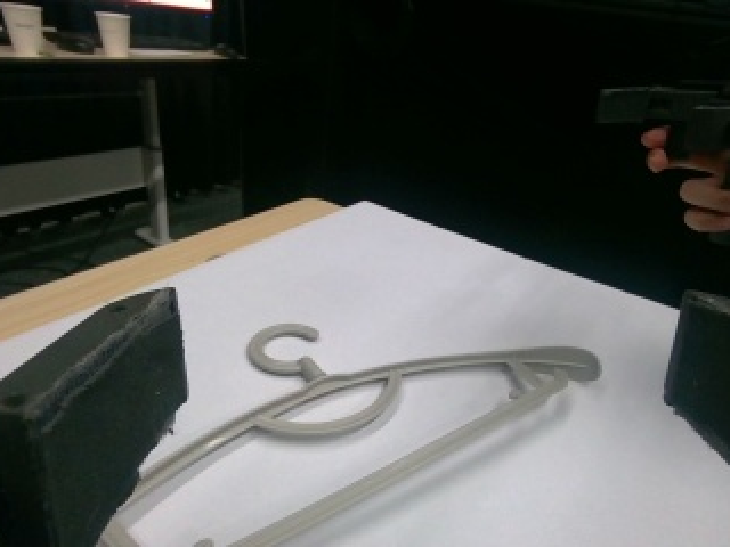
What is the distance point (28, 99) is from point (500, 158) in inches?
69.49

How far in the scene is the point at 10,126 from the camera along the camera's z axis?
5.952 ft

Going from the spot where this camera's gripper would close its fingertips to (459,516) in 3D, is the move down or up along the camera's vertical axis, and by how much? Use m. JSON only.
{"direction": "down", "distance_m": 0.137}

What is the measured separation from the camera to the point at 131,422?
0.072 m

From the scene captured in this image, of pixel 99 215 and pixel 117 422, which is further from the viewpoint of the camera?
pixel 99 215

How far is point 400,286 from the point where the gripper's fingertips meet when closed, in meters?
0.417

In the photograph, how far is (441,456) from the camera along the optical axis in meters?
0.327

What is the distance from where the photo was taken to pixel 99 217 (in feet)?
7.276

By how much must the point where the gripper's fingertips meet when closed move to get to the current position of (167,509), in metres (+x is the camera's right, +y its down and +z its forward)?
(-0.123, 0.124, 0.162)

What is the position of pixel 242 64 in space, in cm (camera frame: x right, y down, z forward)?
(-33.2, -57.1, 135.3)

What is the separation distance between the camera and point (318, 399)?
364 mm

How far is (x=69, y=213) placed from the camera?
213.5 centimetres

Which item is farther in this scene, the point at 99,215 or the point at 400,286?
the point at 99,215

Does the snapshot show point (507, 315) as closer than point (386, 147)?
Yes

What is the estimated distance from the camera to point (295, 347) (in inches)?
16.35

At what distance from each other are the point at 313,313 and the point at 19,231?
2.064 meters

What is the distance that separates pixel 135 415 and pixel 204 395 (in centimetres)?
30.2

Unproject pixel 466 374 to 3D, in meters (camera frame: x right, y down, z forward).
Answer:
(0.085, 0.084, 0.408)

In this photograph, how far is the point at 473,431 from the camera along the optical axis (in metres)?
0.350

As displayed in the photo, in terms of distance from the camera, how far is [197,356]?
392 millimetres

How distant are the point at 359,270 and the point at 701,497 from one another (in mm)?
359

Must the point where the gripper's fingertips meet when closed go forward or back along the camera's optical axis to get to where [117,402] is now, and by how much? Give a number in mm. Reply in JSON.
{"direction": "back", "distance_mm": 43}

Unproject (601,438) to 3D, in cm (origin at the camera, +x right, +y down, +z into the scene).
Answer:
(17.4, 12.2, 35.8)

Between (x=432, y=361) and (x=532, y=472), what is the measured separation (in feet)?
0.395

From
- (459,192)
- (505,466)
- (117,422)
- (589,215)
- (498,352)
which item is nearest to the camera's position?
(117,422)

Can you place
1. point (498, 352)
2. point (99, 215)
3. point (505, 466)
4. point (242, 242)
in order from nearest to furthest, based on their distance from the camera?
1. point (505, 466)
2. point (498, 352)
3. point (242, 242)
4. point (99, 215)

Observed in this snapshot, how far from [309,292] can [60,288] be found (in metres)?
0.248
